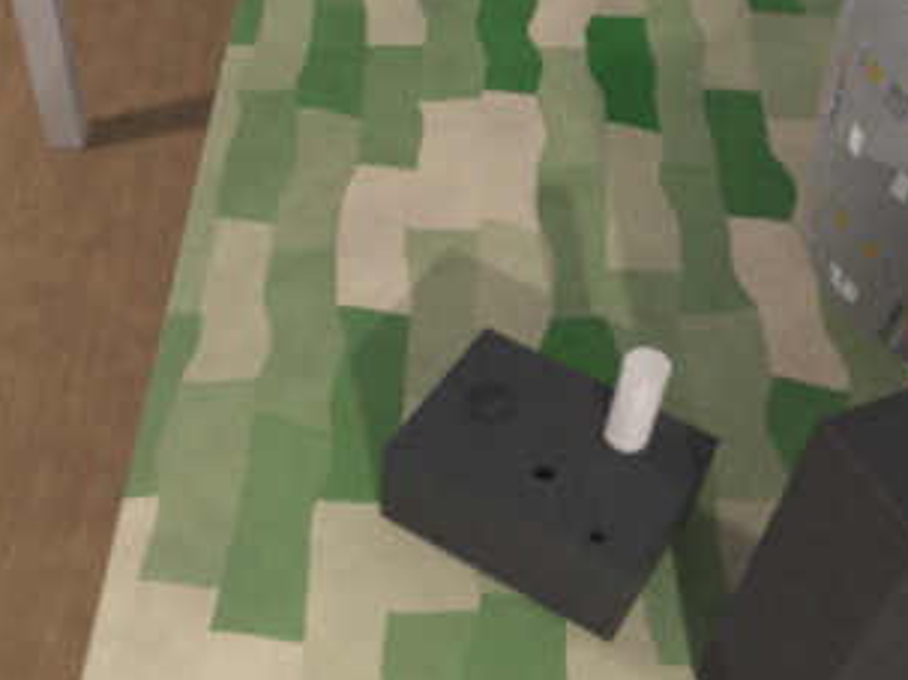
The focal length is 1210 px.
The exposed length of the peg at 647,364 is 1.7 in.
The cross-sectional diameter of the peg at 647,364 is 0.7 in.
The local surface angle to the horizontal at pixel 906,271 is 81 degrees.
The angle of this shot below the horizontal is 47 degrees.
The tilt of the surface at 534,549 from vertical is 1 degree.
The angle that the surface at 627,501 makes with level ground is 0 degrees.
